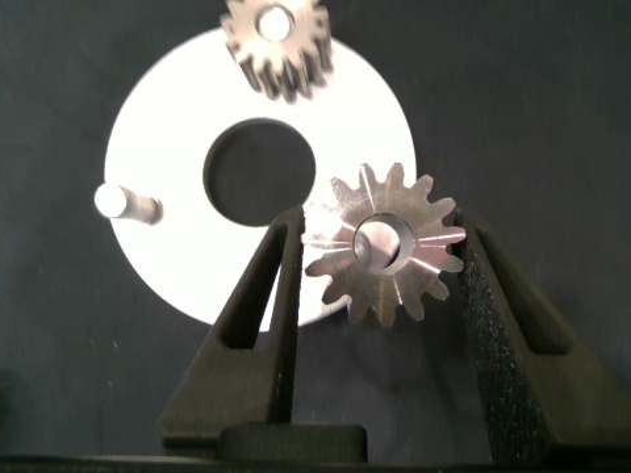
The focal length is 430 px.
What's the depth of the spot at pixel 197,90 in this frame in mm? That's 192 millimetres.
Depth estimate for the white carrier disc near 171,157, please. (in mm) 191 millimetres or so.
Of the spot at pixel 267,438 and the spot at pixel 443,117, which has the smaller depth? The spot at pixel 267,438 is closer.
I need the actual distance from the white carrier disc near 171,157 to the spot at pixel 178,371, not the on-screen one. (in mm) Approximately 94 millimetres.
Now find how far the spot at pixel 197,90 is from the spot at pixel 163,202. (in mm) Somewhere around 52 millimetres.
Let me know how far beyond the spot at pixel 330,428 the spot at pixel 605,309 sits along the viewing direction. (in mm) The gap is 121 millimetres.
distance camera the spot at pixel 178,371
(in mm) About 191 millimetres.
